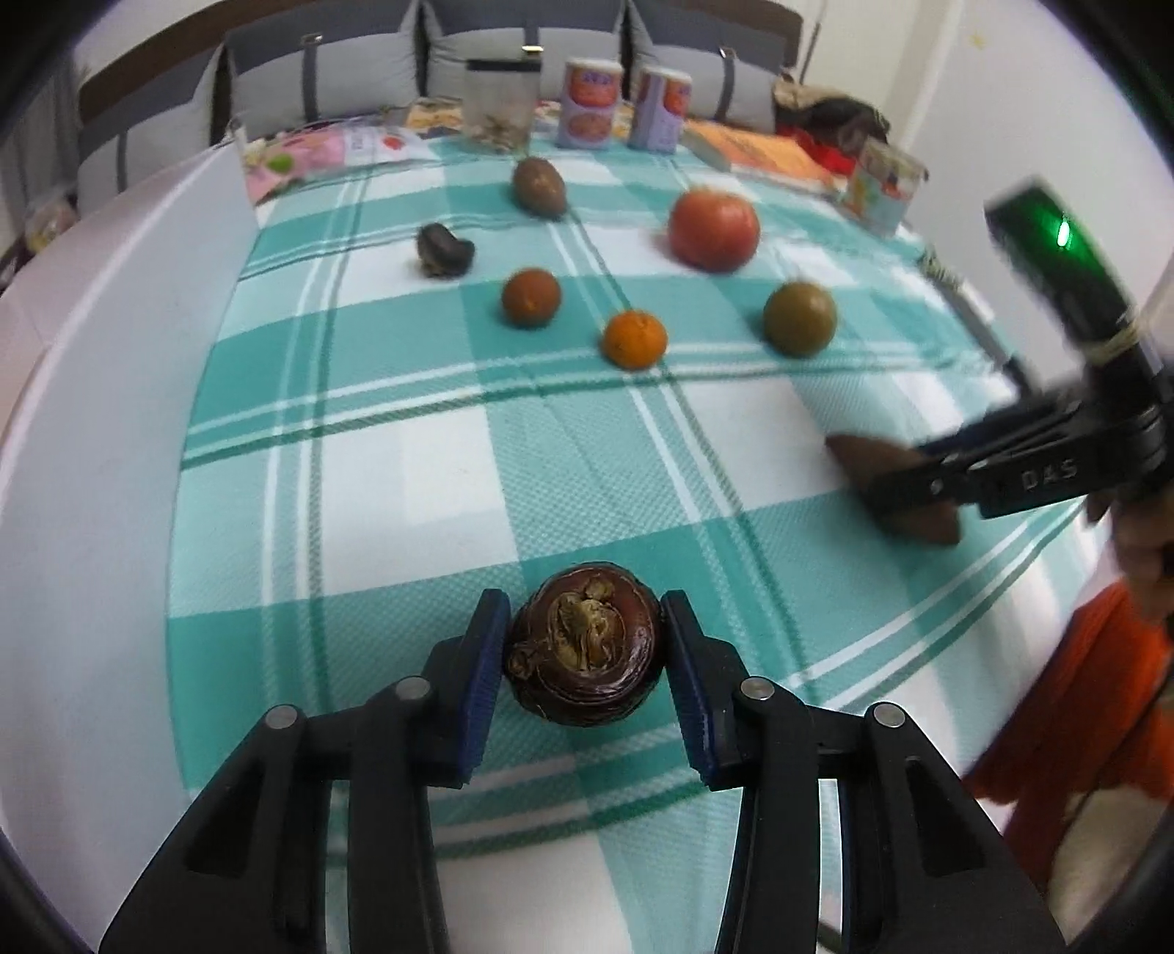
Question: which is wider irl, the small orange mandarin at (635, 340) or the large red apple at (714, 228)?
Answer: The large red apple.

Question: If the brown oval fruit at (540, 186) were picked up and set down at the small printed box at (885, 184), which way would it have moved across the image: left or right?
Answer: Right.

Question: If the darker orange-brown round fruit at (530, 296) were picked up and set down at the orange book at (764, 151), which way would it have moved across the image: left or right?
Answer: Right.

